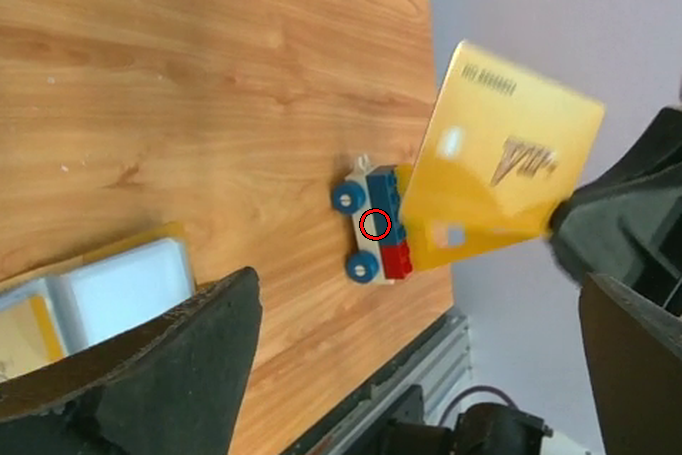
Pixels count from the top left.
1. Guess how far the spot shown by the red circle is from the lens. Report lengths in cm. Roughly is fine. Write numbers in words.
Fifty-three centimetres
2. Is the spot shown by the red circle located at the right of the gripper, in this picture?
No
